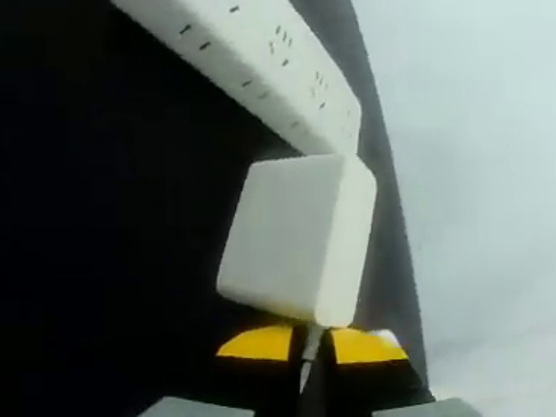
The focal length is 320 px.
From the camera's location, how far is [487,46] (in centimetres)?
48.3

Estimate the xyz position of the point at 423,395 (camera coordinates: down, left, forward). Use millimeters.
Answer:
(48, -35, 65)

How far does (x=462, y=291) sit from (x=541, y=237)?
0.548 ft

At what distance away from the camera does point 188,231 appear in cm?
12.3

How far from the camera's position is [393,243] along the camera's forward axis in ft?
1.372

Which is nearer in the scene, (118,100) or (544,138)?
(118,100)

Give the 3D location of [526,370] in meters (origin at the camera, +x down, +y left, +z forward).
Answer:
(0.292, -0.405, 0.370)

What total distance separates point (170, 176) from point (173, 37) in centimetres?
6.0

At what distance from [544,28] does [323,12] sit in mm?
491

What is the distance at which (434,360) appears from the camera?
1.542 feet

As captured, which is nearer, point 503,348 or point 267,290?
point 267,290

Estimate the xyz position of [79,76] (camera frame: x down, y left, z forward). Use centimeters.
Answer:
(-4.3, 7.0, 8.8)

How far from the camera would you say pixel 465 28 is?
0.510 metres

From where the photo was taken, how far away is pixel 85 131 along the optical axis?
0.090 metres

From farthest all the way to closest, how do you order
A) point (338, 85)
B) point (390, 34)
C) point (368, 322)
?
point (390, 34), point (368, 322), point (338, 85)

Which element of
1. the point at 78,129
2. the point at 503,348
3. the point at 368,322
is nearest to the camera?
the point at 78,129

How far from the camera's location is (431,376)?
1.530ft

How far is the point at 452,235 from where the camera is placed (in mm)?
492

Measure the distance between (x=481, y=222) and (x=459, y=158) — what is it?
0.398 feet

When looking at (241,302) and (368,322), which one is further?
(368,322)

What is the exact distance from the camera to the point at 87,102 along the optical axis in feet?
0.298

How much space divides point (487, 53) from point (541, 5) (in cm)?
21.0

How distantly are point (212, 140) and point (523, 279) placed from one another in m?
0.528
